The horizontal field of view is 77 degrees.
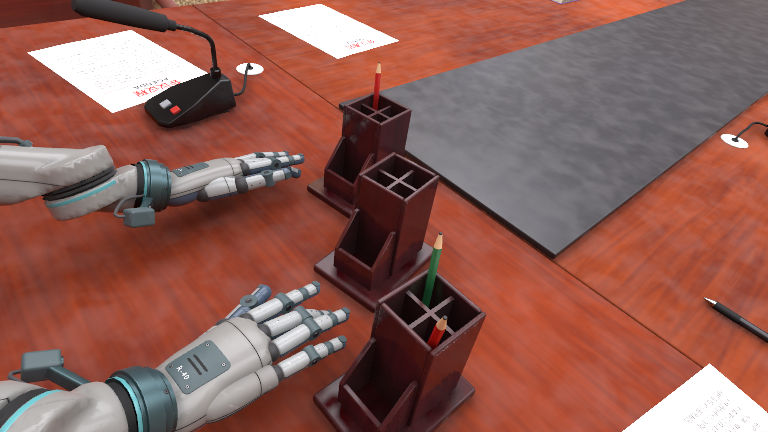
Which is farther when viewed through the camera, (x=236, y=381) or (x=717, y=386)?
(x=717, y=386)

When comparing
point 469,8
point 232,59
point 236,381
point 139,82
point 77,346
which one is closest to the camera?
point 236,381

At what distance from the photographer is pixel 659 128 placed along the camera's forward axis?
0.989 m

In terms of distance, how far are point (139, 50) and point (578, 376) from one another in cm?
99.8

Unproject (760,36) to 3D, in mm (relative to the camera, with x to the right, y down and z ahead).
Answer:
(1257, -599, 1605)

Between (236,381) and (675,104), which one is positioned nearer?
(236,381)

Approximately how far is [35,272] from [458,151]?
619 mm

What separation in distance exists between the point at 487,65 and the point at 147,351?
94.0 centimetres

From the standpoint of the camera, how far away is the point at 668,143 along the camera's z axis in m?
0.944

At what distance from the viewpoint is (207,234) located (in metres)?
0.621

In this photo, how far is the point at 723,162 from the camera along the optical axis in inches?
36.94

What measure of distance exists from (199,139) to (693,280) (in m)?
0.769

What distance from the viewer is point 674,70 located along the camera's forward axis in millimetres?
1258

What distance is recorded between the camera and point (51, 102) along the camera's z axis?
807mm

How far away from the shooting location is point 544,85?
108.2 cm

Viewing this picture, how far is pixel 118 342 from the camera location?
1.611 ft

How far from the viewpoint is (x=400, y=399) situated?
40.5 cm

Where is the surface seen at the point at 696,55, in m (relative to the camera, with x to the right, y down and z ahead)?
(0.892, -0.458, 1.373)

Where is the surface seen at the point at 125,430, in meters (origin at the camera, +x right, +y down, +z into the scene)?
(-0.170, 0.141, 0.315)

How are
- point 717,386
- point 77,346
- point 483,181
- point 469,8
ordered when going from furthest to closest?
1. point 469,8
2. point 483,181
3. point 717,386
4. point 77,346

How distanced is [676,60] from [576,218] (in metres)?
0.896

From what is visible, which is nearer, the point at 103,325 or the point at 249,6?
the point at 103,325

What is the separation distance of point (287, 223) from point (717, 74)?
1.252 m
